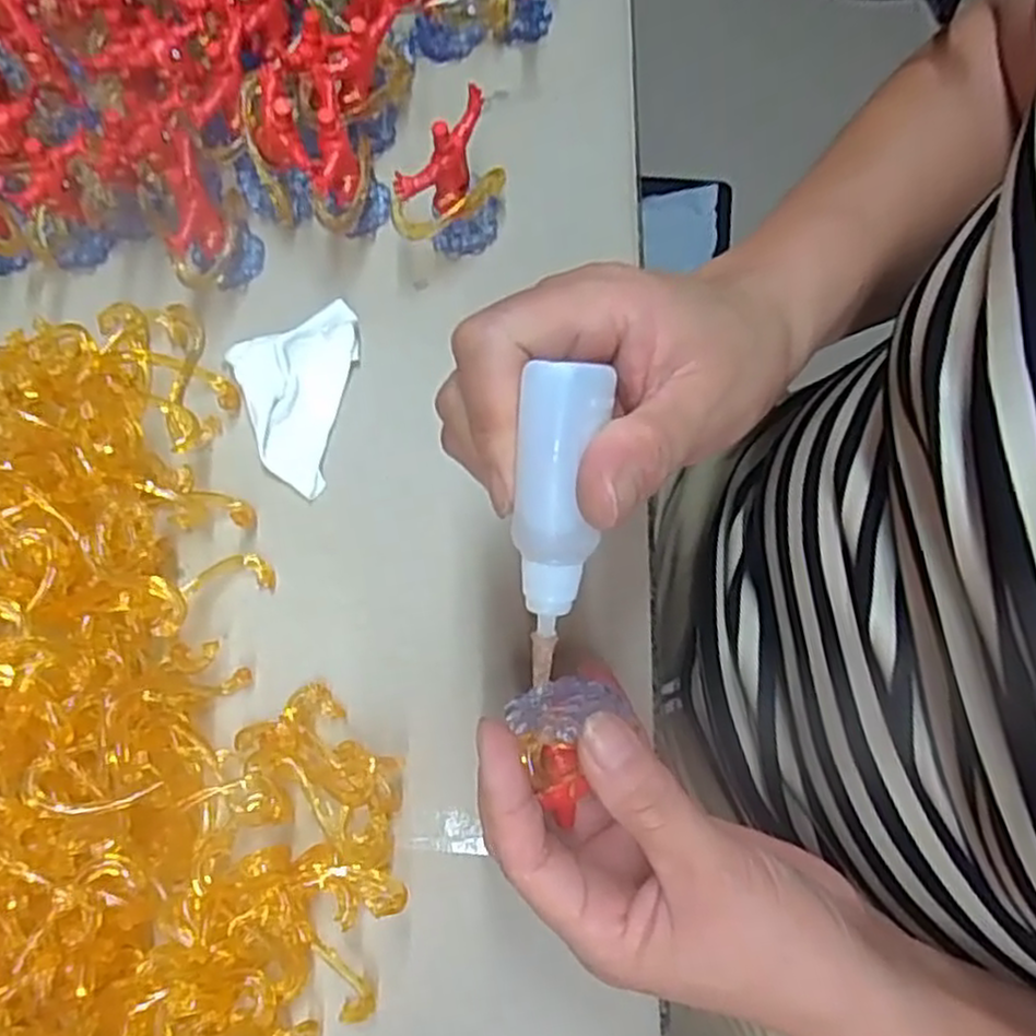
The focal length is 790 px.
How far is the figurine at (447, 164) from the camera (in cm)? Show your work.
Opposite edges: (471, 82), (446, 255)
True span ≈ 7.4 cm
Span in pixels = √((471 − 446)² + (255 − 82)²) = 175 px
Depth = focal length × true span ÷ span in pixels = 790 × 7.4 ÷ 175 = 33.4 cm
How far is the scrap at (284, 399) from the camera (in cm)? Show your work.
Opposite edges: (316, 313), (316, 499)
True span ≈ 7.9 cm
Span in pixels = 499 − 313 = 186 px
Depth = focal length × true span ÷ span in pixels = 790 × 7.9 ÷ 186 = 33.6 cm
